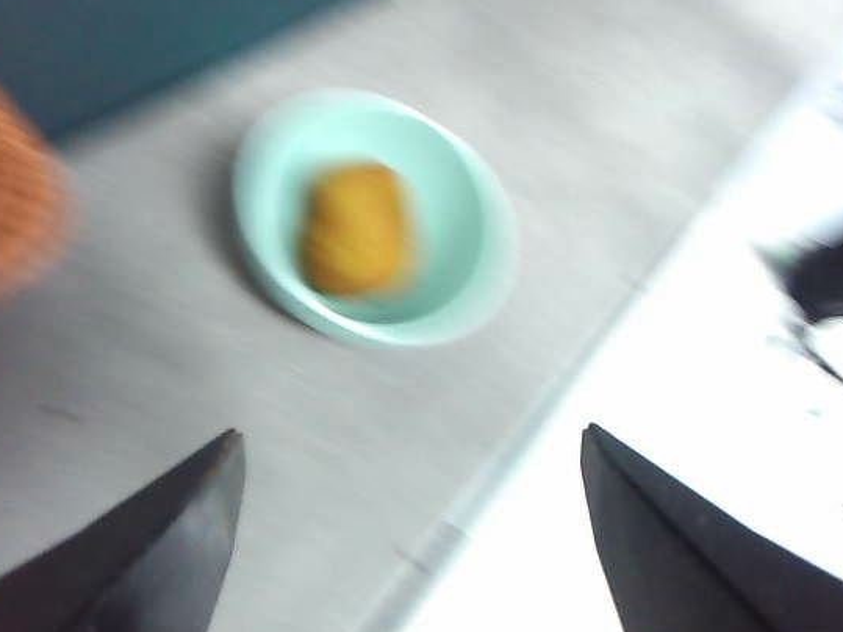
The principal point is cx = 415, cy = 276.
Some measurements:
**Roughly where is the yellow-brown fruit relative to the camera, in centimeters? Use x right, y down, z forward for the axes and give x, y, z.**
[-2.5, -2.2, 31.7]

